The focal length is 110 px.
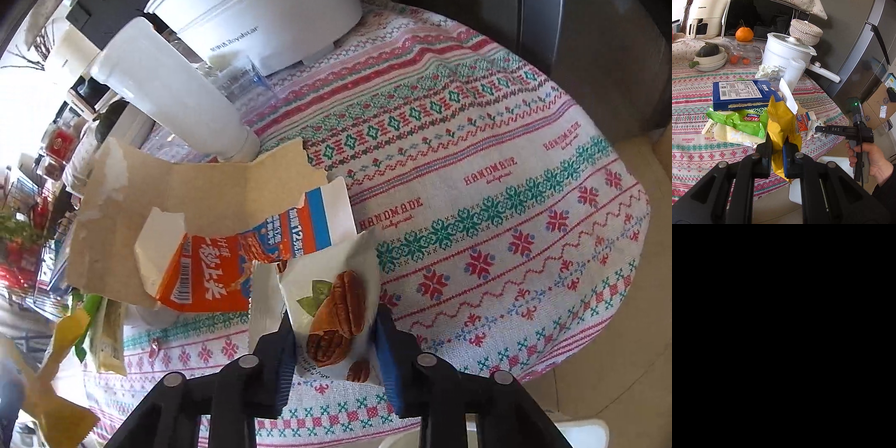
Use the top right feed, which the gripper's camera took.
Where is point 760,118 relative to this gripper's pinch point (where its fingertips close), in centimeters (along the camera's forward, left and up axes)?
(7.3, 3.7, 1.9)

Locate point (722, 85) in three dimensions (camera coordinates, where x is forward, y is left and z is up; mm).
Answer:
(199, 134, 58)

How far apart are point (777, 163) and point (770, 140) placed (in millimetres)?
29

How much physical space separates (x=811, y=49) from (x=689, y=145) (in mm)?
535

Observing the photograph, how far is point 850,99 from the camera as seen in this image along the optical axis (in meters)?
0.227

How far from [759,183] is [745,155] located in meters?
0.073

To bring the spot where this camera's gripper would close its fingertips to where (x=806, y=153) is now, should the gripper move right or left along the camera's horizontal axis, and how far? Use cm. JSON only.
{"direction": "right", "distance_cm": 7.1}

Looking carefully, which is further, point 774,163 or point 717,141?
point 717,141

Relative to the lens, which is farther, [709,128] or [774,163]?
[709,128]

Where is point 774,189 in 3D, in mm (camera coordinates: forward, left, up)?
(207, 19, -190)

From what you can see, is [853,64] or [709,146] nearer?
[709,146]

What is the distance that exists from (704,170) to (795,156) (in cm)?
20.6

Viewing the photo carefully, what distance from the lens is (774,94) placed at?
0.795 ft

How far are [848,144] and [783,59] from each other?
344mm

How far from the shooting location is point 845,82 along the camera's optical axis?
1.646 feet

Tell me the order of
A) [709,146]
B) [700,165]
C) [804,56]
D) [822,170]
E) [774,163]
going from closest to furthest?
[822,170], [774,163], [700,165], [709,146], [804,56]

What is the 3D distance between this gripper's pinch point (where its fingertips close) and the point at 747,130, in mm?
73

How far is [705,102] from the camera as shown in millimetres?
250

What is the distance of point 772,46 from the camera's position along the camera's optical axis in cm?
34.2

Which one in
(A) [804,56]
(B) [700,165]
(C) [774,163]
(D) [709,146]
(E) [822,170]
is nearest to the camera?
(E) [822,170]

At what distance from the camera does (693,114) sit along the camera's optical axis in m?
0.211

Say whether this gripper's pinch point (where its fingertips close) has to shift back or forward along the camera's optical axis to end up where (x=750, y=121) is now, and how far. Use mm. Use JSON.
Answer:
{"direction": "forward", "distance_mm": 55}

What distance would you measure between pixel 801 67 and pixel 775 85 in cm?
16.7

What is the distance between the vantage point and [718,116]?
0.567 ft

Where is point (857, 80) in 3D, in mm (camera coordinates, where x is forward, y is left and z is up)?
(534, -470, 193)

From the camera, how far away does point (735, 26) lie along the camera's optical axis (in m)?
0.336

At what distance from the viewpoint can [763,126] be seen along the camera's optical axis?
18.5 cm
